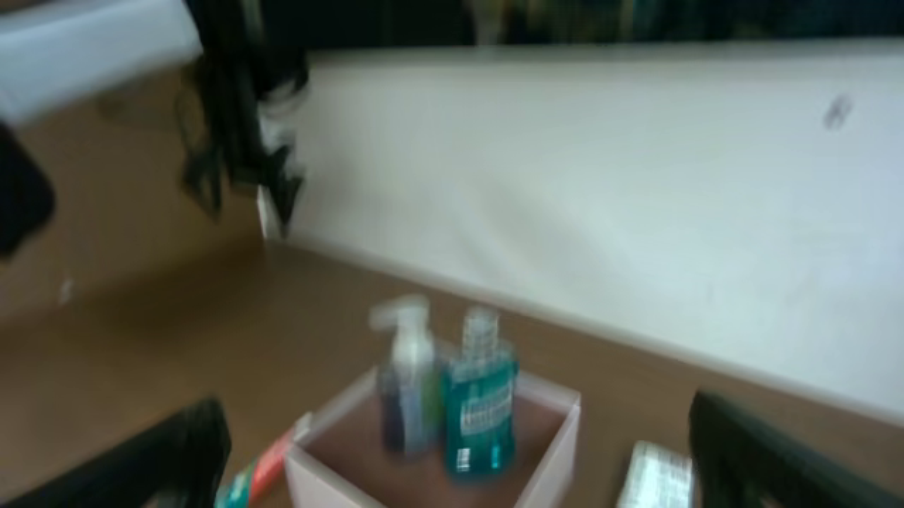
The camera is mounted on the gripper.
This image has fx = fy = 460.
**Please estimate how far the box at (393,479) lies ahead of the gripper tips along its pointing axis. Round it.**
around 25 cm

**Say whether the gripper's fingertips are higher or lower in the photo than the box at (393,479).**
higher

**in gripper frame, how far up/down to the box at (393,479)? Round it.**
down by 32 cm

